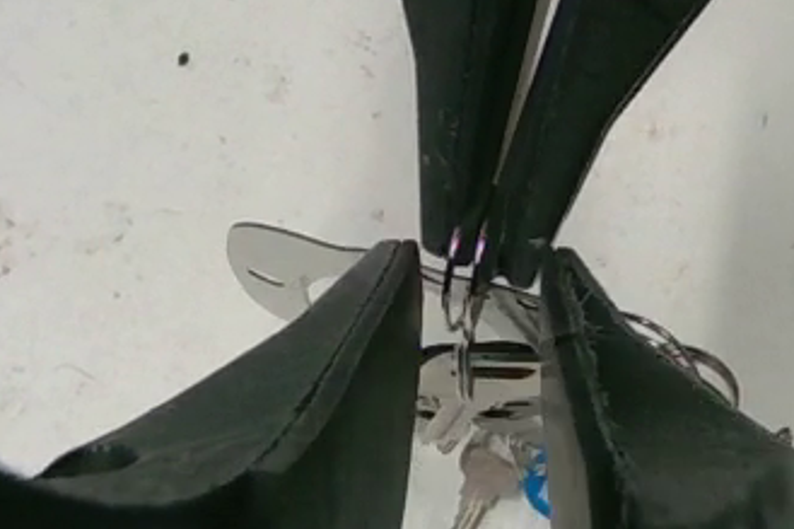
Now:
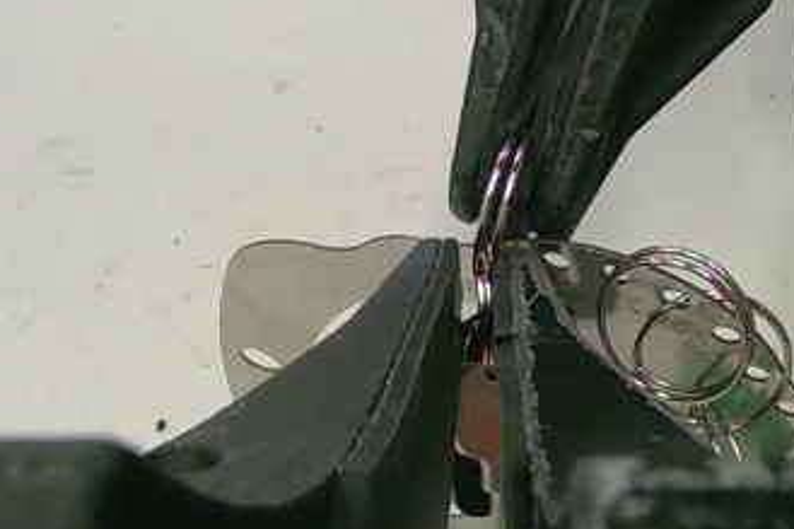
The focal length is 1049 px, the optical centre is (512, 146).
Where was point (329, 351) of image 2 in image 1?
on the gripper
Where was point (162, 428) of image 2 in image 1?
[185, 62]
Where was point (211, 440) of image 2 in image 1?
on the gripper
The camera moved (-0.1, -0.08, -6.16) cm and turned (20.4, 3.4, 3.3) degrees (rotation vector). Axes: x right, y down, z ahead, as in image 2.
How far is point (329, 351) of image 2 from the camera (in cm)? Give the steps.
In image 1: it moves with the camera, so can't triangulate
Depth by eye: about 10.1 cm
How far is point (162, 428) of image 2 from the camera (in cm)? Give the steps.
In image 1: (185, 62)
Lens distortion: small
Corrected for the turn = (185, 62) rotated by (-20.4, -3.4, -3.3) degrees = (107, 468)
Shift in x = 107 - 162 = -55 px
Pixels from centre = 107 - 512 = -405 px
Depth = (focal length * move right - pixels from centre * move ahead) / shift = (1049 * (-0.1) - (-405) * (-6.16)) / (-55) = (-104.9 - 2494.8) / (-55) = -2599.7 / (-55) = 47.3 cm
